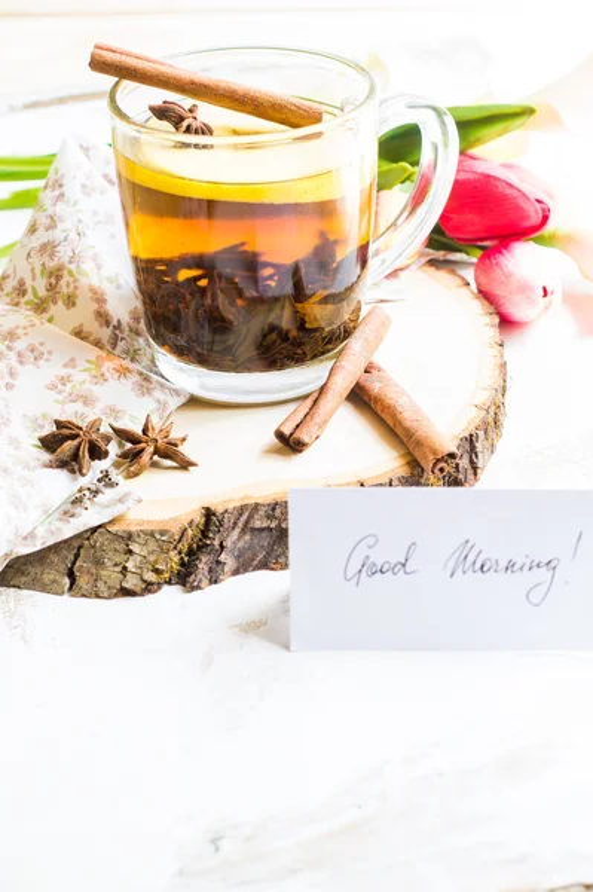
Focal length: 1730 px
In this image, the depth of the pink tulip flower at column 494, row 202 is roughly 61.0 cm.
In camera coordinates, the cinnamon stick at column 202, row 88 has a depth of 50.8 cm.
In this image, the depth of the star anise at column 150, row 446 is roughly 50.3 cm.
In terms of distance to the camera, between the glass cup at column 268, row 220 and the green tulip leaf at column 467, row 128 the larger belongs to the green tulip leaf.
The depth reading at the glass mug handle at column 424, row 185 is 55.3 cm.
